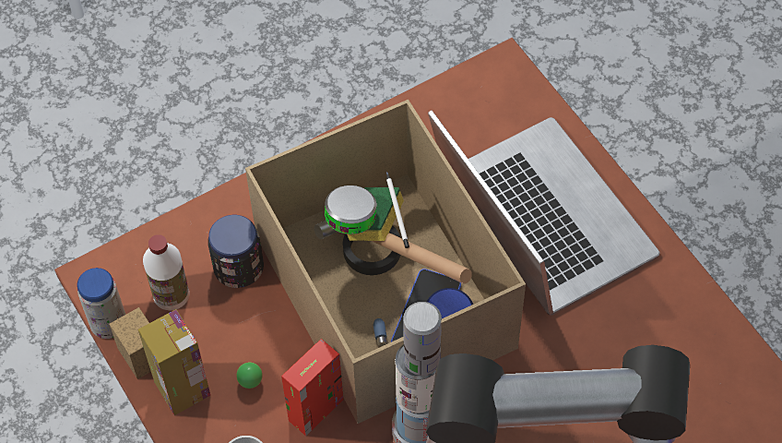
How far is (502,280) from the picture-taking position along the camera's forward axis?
258.7 centimetres

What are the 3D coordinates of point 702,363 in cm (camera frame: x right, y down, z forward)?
(51.8, 23.6, 266.7)

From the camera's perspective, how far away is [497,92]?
2963 mm

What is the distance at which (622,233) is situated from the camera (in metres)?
2.79

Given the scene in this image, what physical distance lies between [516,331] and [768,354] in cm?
42.8

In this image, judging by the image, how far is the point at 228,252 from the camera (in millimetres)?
2662

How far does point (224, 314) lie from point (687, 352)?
2.569 feet

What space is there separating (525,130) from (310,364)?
67.6cm

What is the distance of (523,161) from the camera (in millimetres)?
2866

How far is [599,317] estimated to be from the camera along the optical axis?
271.4cm

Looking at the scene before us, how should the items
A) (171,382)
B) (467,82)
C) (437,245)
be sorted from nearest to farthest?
(171,382)
(437,245)
(467,82)

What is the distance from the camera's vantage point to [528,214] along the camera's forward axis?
110.55 inches

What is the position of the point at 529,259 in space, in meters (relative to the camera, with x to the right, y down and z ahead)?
(0.224, 0.062, 2.584)

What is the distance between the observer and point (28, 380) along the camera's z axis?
3.50 metres

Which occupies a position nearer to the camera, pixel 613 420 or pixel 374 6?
pixel 613 420

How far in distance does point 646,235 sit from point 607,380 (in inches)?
35.08

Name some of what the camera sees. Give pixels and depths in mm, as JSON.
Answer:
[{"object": "laptop", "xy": [550, 212], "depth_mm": 2809}, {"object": "ball", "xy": [249, 375], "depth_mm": 2620}]

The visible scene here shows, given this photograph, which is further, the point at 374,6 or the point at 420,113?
the point at 374,6
